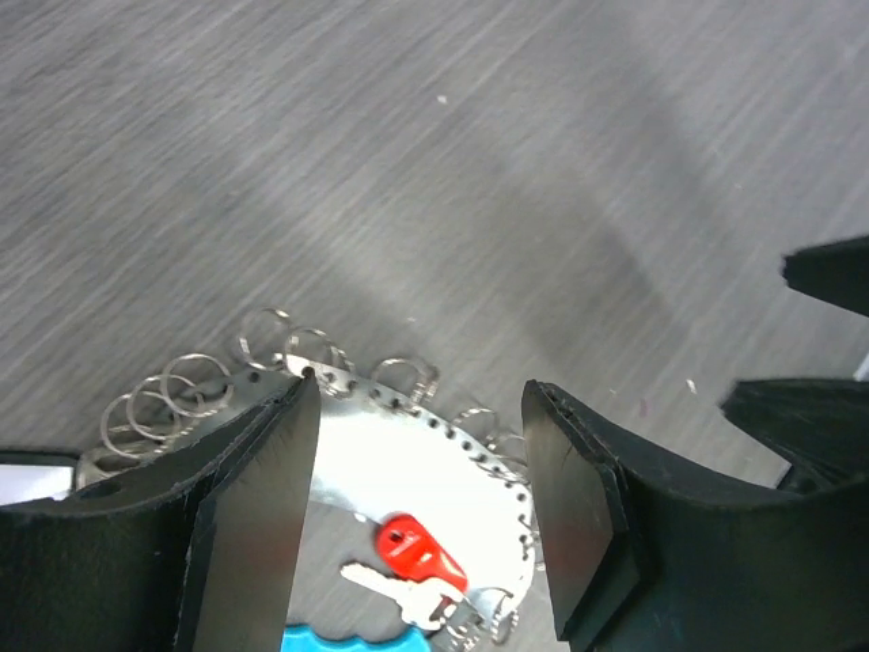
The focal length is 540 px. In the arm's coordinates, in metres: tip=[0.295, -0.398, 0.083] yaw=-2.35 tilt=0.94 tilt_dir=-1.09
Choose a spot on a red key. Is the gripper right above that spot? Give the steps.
Red key: pixel (409, 549)
Where the gripper would land: (361, 375)
Offset right in the image ≈ 0.019 m
Offset up in the image ≈ -0.072 m
Image right, in the arm's axes = (cos(yaw), sin(yaw)) = (cos(-2.35), sin(-2.35)) = (-0.703, -0.711)
Image up, in the arm's axes = (-sin(yaw), cos(yaw)) = (0.711, -0.703)
Move = offset right * image right + offset up * image up = 0.019 * (-0.703, -0.711) + (-0.072) * (0.711, -0.703) = (-0.065, 0.037) m
New position = tip + move = (0.295, -0.398) + (-0.065, 0.037) = (0.230, -0.361) m
Length of the move = sqrt((-0.065)^2 + 0.037^2) = 0.075 m
Lined up (within 0.02 m)? 0.075 >= 0.02, so no
